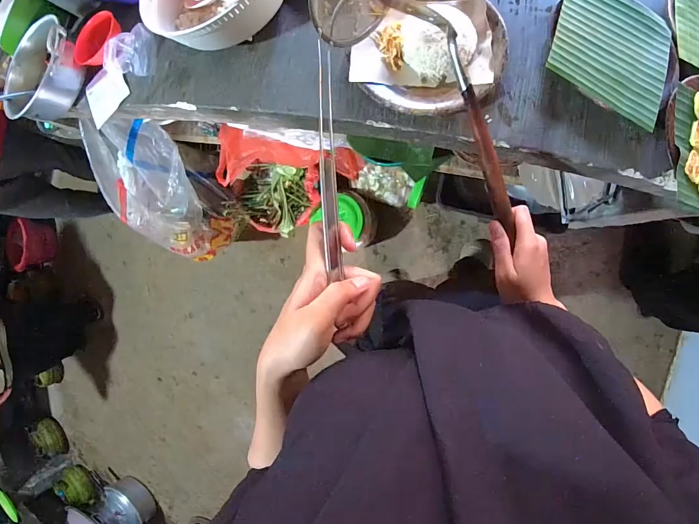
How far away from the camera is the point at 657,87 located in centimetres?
33.6

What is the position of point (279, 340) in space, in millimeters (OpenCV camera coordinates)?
(-54, 59, 291)

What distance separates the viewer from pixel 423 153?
0.775m

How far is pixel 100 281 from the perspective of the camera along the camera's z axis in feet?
5.563

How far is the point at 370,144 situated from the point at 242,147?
333 mm

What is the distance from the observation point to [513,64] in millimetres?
409

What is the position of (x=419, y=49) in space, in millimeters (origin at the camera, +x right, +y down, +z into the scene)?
(74, -239, 394)

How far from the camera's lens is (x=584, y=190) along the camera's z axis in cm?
80.3

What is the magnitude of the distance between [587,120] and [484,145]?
17.1cm

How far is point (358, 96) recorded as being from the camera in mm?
456

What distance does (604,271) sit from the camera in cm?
121.6

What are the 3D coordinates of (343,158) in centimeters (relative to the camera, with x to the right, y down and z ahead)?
(-1.8, -24.4, 91.4)

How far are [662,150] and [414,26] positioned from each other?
0.352 metres

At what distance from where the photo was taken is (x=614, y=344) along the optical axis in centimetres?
123.3

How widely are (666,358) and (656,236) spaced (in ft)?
1.860

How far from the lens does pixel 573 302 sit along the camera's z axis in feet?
4.330
